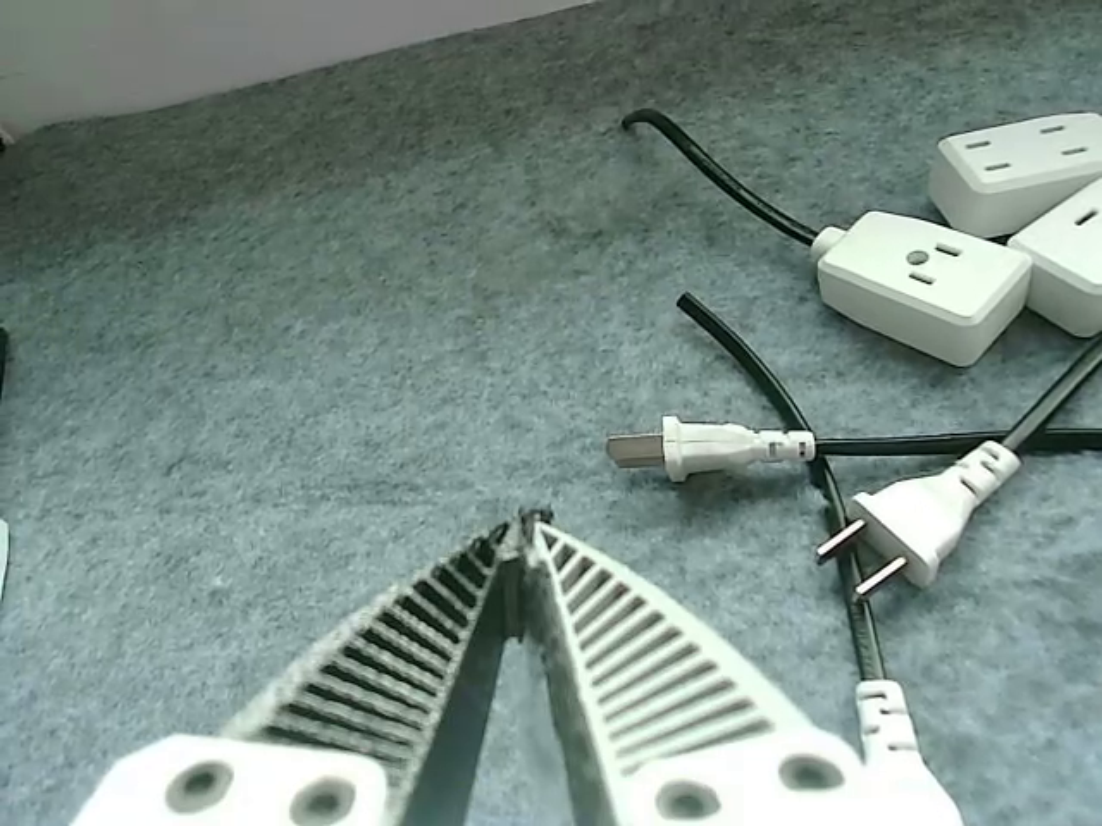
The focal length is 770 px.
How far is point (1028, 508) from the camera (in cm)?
18.3
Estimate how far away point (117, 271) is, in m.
0.377
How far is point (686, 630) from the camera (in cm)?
10.1
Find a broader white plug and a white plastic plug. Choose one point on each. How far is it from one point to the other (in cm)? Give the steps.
Broader white plug: pixel (1061, 241), depth ≈ 20.3 cm
White plastic plug: pixel (935, 288), depth ≈ 20.5 cm
Offset across the image ≈ 3.4 cm
Depth offset = 20.5 - 20.3 = 0.2 cm
Total distance = √(offset across the image² + depth offset²) = √(3.4² + 0.2²) = 3.4 cm
